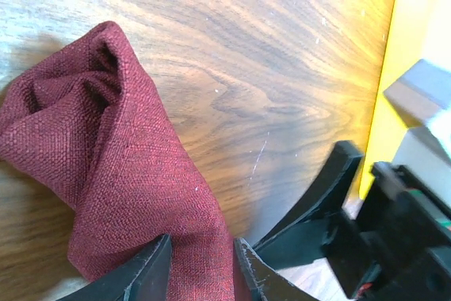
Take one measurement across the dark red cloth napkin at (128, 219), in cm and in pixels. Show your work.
Physical size: about 6.7 cm
Opposite edges: (69, 258), (200, 174)
Size in pixels = sqrt((200 - 69)^2 + (258 - 174)^2) = 156 px
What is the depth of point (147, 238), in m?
0.133
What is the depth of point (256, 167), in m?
0.233
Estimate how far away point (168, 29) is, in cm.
15.0
